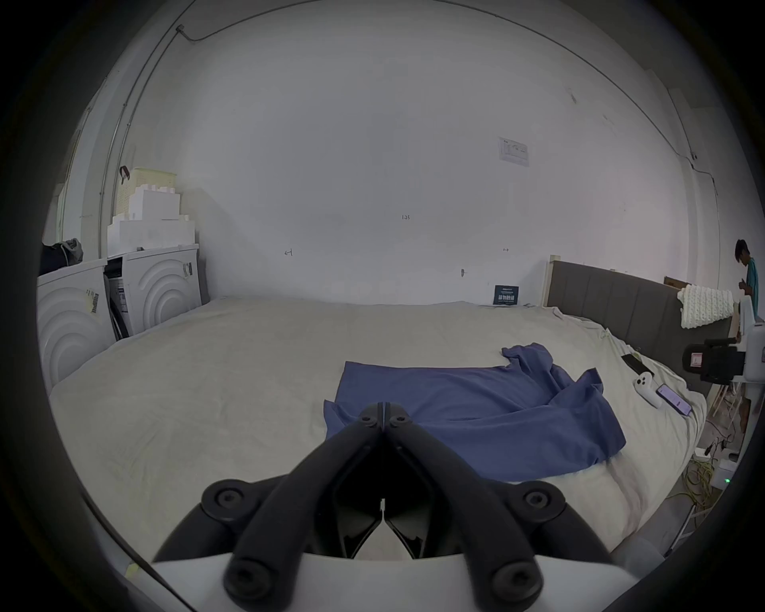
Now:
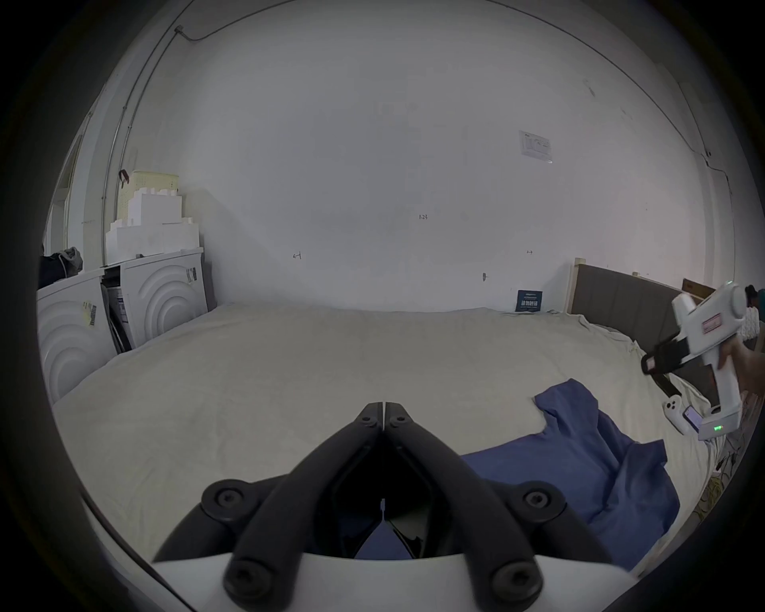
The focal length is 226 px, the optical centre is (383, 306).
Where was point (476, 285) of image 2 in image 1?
[455, 280]
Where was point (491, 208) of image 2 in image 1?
[469, 209]
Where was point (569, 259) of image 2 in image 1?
[544, 256]
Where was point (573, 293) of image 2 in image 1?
[549, 287]
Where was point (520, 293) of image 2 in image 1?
[497, 288]
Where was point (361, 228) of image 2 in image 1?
[349, 227]
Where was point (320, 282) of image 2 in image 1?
[309, 277]
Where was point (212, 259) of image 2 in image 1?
[207, 255]
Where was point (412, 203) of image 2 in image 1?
[396, 205]
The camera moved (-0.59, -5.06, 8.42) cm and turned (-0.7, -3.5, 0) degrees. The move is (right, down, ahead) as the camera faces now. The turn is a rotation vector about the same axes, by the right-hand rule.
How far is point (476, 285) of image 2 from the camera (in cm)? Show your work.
Match in image 1: (455, 280)
Lens distortion: small
With the camera's turn undone = (455, 280) rotated by (0.7, 3.5, 0) degrees = (471, 277)
Disparity in y = 277 − 285 = -8 px, too small to triangulate
Depth ≈ 111.3 cm
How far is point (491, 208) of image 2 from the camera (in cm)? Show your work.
Match in image 1: (469, 209)
Lens distortion: too large to triangulate
Depth ≈ 100.2 cm
